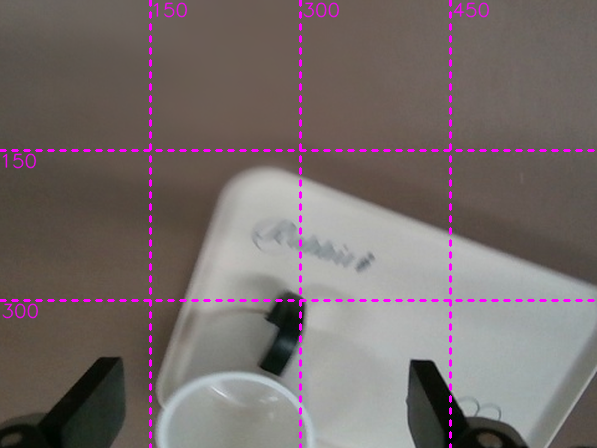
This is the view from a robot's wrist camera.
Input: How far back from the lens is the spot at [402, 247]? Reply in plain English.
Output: Around 13.6 inches.
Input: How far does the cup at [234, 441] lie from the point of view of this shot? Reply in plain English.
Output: 13.5 inches.
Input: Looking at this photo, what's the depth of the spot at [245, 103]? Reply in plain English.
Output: Close to 12.5 inches.
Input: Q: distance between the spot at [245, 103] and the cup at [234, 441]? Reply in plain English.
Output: About 9.2 inches.
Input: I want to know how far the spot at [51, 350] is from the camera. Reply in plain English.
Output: I'd say 14.9 inches.
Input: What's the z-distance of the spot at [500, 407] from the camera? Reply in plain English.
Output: Around 15.3 inches.
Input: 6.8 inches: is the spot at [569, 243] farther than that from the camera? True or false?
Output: true
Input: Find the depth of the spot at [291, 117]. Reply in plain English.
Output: About 12.6 inches from the camera.
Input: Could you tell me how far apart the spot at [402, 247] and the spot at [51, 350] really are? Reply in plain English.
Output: Roughly 11.1 inches in a straight line.
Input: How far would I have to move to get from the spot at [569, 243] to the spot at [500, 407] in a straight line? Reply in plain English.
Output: Just about 5.6 inches.
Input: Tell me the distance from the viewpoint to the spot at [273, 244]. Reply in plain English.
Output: 13.6 inches or so.
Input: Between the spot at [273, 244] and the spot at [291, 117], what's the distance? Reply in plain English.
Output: They're about 3.6 inches apart.
